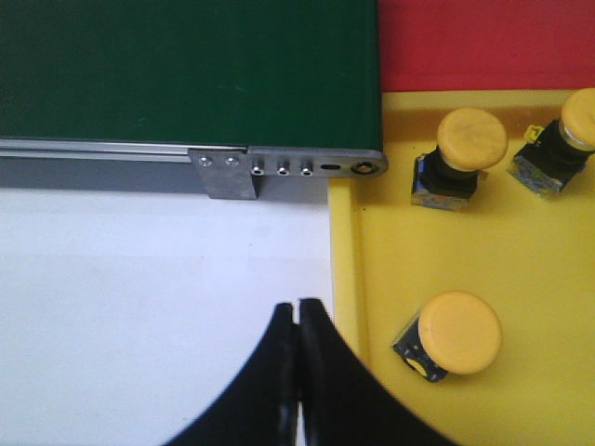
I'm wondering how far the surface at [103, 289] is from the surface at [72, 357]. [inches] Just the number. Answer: 1.7
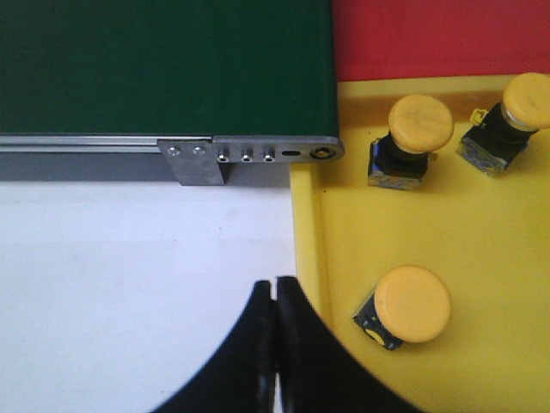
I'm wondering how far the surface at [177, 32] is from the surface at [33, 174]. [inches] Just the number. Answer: 6.2
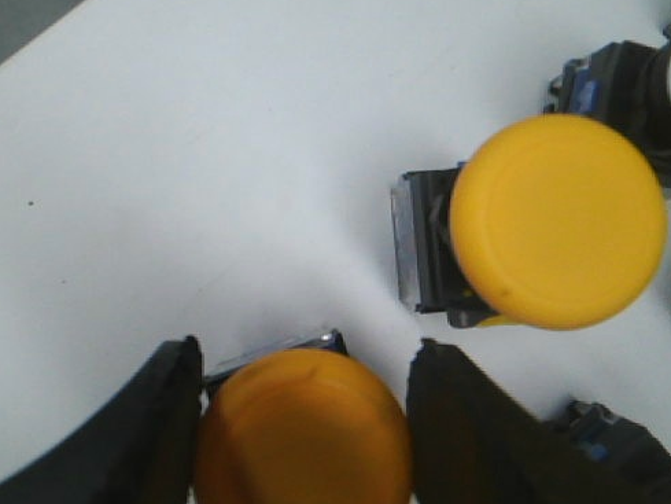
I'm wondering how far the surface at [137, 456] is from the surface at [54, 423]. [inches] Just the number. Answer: 4.3
